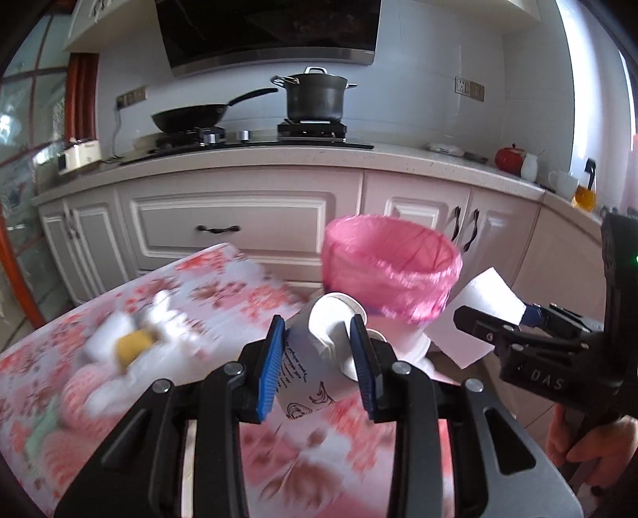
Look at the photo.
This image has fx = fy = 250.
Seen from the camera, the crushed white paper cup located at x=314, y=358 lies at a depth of 105 mm.
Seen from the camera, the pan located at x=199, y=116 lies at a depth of 643 mm.
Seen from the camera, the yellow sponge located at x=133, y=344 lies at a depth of 225 mm.
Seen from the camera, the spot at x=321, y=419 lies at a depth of 211 mm.
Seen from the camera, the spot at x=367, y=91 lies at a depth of 859 mm.
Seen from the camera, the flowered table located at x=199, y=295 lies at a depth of 365 mm.
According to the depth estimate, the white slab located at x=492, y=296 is 151 mm from the camera.
